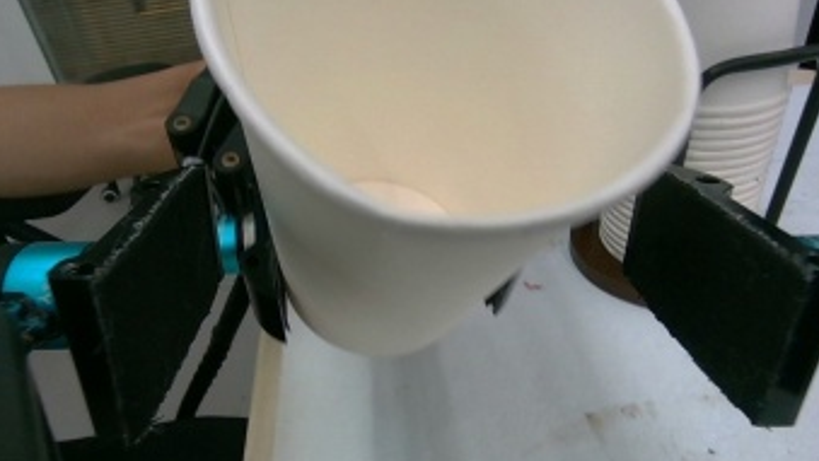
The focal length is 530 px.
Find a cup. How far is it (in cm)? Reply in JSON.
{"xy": [462, 102], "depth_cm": 12.1}
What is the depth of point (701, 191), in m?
0.09
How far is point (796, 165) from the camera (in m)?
0.25
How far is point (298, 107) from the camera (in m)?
0.12
